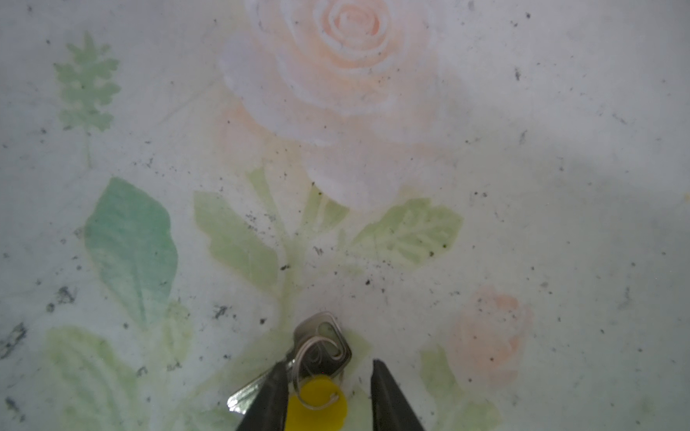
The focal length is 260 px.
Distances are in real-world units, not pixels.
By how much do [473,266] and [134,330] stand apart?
0.149m

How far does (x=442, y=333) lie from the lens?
0.124 m

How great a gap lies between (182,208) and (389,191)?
0.089 meters

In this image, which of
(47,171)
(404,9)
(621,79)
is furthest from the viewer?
(621,79)

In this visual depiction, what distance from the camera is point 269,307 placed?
0.107 m

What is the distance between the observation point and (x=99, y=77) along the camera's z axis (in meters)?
0.097

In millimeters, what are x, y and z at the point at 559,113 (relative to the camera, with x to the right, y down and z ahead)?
(113, -50, 148)

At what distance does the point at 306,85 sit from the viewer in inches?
4.59

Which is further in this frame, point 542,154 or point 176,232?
point 542,154

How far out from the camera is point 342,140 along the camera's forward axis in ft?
0.390

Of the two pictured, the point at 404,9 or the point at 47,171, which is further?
the point at 404,9

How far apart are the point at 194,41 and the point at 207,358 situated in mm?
121

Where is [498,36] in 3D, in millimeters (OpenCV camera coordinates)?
(77, -85, 142)

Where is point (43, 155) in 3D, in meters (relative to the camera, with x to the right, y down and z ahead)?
(-0.112, -0.021, 0.091)

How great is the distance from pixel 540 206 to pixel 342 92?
0.376ft

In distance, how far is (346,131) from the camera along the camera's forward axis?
12.0 centimetres

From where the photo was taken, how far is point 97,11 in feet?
0.324

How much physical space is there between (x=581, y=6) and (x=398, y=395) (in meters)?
0.208

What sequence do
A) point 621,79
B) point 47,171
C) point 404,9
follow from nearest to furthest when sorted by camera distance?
point 47,171, point 404,9, point 621,79

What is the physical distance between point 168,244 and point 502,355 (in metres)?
0.160

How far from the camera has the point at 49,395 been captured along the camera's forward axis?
8.6cm

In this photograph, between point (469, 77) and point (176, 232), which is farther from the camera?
point (469, 77)

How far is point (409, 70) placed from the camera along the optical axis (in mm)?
129
